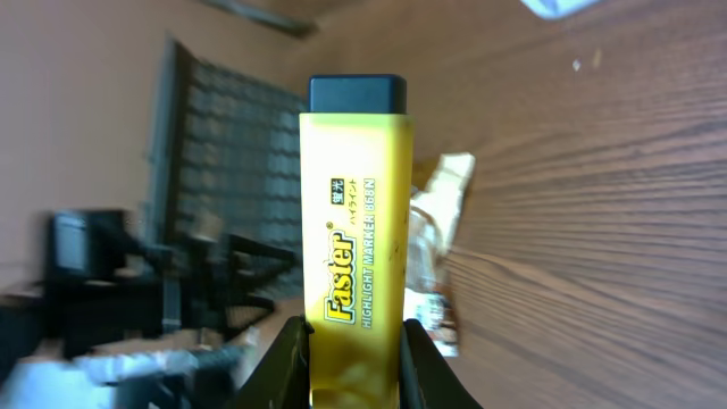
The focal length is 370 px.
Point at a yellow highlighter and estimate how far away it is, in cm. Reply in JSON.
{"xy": [357, 138], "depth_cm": 7.5}
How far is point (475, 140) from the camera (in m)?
0.396
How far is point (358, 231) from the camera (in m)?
0.079
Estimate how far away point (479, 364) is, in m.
0.366
